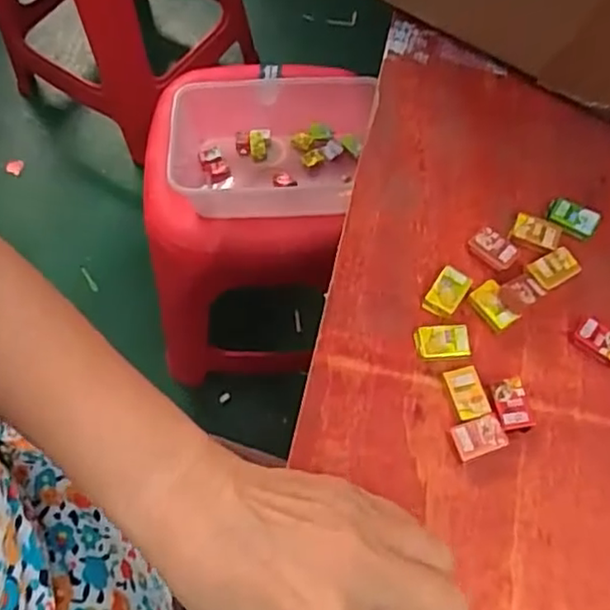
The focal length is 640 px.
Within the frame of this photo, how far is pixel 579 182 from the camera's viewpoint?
1.231ft

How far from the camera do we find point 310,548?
0.780ft

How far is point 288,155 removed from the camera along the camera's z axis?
0.760 meters

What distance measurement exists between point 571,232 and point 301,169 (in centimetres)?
43.0

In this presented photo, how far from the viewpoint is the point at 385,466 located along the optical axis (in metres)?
0.315

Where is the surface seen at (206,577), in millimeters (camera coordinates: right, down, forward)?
(-36, 100, 240)

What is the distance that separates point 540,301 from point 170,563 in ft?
0.733

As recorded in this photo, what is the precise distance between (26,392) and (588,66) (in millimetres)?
350

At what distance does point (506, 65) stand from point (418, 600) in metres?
0.334

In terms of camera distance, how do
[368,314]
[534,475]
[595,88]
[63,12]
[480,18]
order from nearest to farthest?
[534,475]
[368,314]
[595,88]
[480,18]
[63,12]

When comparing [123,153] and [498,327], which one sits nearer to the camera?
[498,327]

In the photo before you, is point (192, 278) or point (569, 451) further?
point (192, 278)

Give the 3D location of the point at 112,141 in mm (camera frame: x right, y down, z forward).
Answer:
(-361, -307, 1197)

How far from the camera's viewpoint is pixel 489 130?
0.399 meters

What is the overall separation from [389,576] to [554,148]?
0.276m

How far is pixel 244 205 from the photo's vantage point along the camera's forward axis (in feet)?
2.235

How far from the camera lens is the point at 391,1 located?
0.430m

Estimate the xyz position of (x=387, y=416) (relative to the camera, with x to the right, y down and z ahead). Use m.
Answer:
(0.041, 0.056, 0.325)

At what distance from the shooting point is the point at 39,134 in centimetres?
124.7

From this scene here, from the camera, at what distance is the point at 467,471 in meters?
0.312

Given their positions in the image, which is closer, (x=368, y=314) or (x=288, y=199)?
(x=368, y=314)

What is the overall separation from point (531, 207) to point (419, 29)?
0.507 ft

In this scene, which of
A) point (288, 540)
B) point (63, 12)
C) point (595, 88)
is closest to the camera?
point (288, 540)
